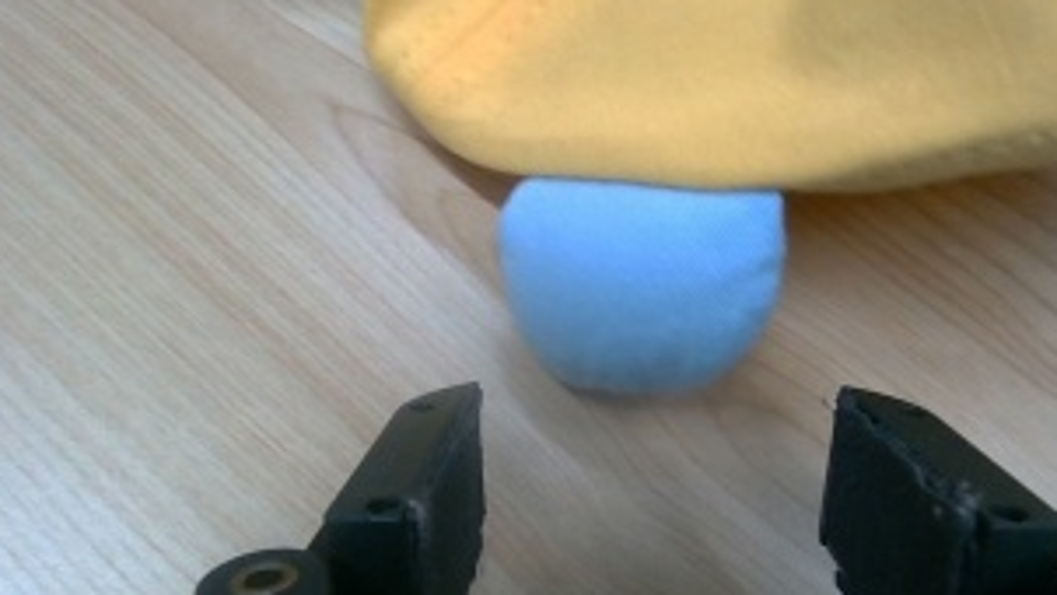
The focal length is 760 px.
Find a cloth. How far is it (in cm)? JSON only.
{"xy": [855, 75], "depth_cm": 9.7}
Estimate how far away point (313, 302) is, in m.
0.137
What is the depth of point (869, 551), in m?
0.086
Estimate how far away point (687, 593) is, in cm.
12.3
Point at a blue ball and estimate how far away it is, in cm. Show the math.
Position in the image: (645, 285)
Opposite edges: (505, 281), (774, 298)
Apparent span = √((774 − 505)² + (298 − 281)²) = 270 px
Real span ≈ 4.2 cm
Depth = focal length × real span / apparent span = 760 × 4.2 / 270 = 11.8 cm
